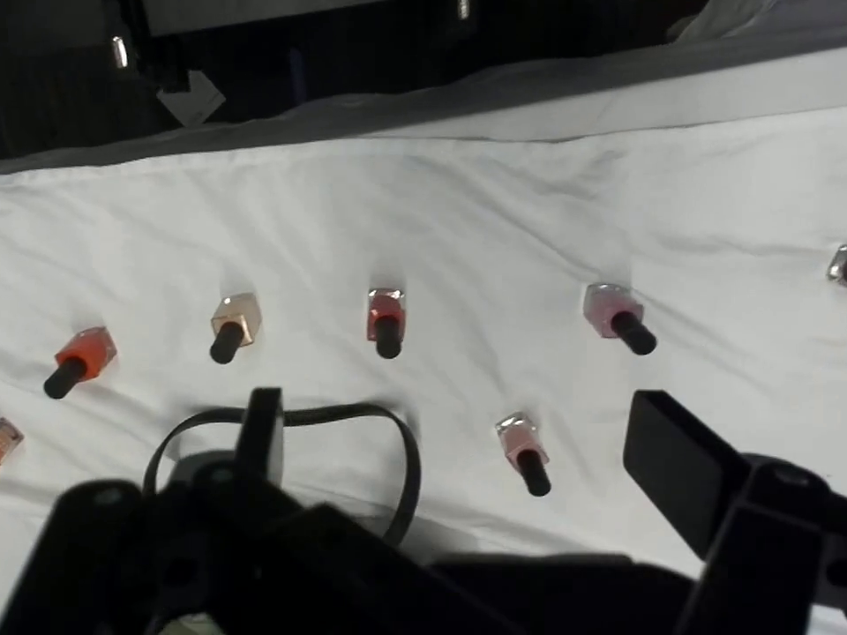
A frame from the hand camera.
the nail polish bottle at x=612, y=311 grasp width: 36mm
